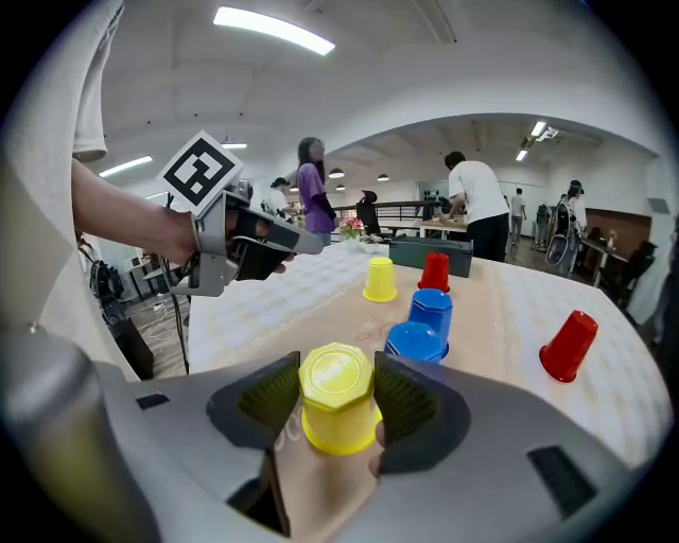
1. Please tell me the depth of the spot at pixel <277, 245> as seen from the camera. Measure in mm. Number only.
167
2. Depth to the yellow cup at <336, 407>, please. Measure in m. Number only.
0.072
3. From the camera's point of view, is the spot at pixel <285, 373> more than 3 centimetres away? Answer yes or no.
Yes.
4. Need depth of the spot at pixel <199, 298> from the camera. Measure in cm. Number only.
40.3
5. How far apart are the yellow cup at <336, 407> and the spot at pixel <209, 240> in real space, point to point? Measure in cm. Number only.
16.4
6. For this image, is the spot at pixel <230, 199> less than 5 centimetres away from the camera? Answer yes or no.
No.
